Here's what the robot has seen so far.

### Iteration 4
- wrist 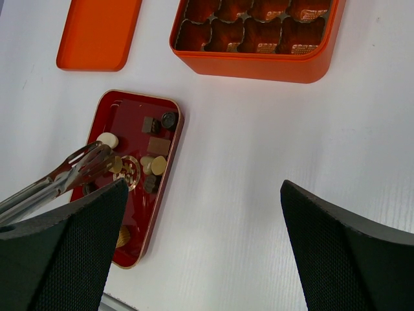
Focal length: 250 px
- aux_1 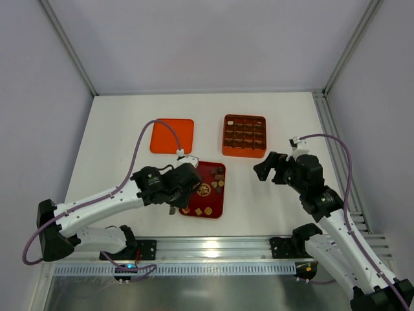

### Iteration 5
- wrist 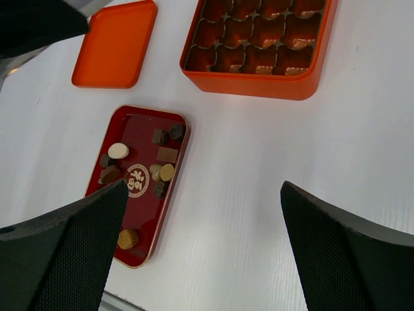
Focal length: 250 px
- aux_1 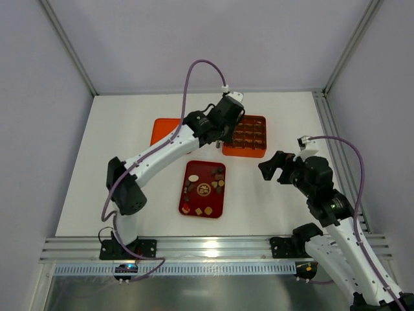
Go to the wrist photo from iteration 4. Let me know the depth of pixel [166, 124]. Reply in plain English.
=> 346 mm from the camera.
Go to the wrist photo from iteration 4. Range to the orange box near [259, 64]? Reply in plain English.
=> Approximately 271 mm.
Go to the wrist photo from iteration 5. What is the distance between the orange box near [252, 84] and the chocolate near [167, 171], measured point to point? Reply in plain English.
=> Roughly 170 mm in a straight line.
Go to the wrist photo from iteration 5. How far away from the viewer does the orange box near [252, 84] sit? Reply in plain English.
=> Roughly 322 mm.
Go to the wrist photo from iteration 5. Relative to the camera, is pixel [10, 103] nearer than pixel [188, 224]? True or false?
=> false
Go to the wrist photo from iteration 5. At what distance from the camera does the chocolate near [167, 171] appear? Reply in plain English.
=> The camera is 373 mm from the chocolate near [167, 171].
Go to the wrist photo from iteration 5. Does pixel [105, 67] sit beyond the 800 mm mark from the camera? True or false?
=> false
